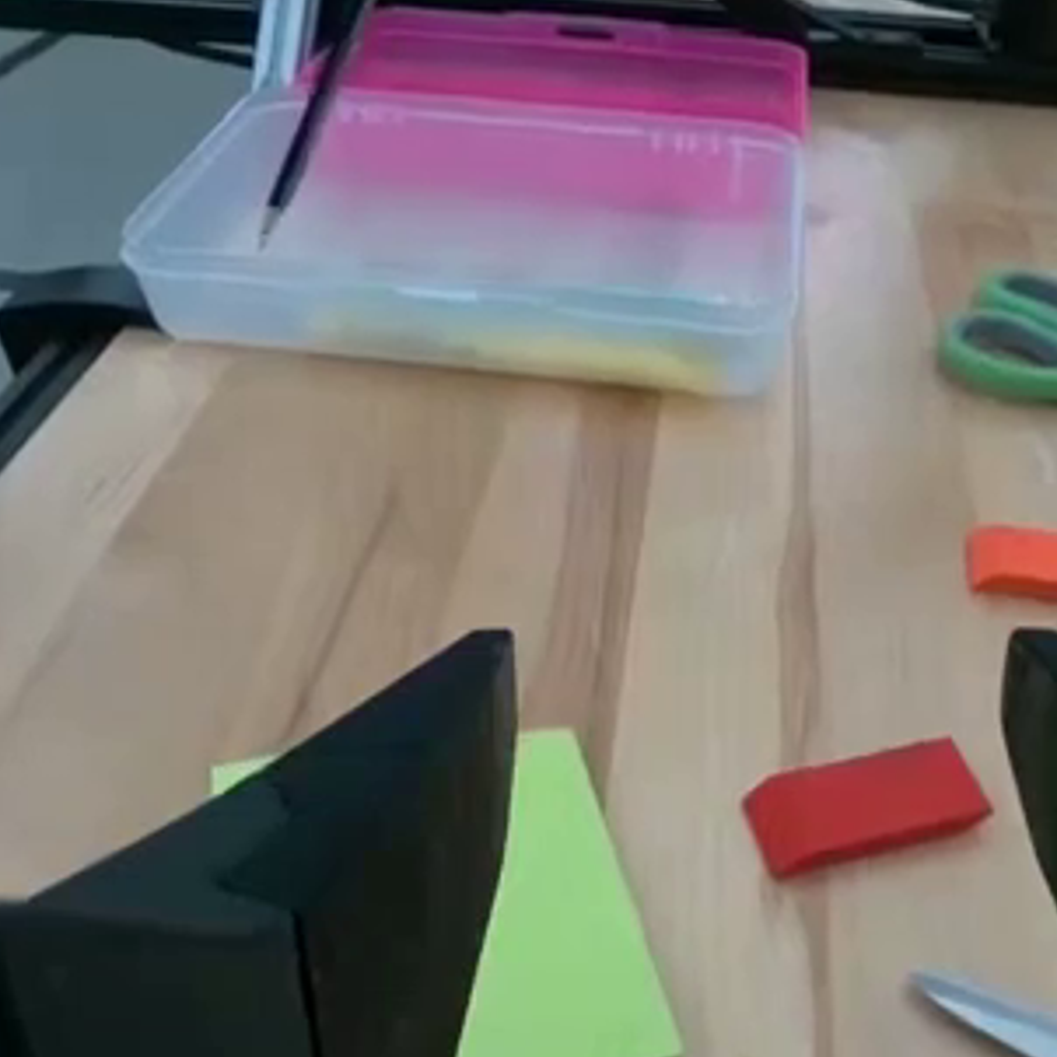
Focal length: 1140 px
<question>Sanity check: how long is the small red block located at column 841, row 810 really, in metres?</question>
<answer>roughly 0.049 m</answer>
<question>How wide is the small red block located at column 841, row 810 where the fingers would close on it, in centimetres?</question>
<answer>roughly 2.0 cm</answer>
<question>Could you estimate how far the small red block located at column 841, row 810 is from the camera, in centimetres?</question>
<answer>roughly 23.7 cm</answer>
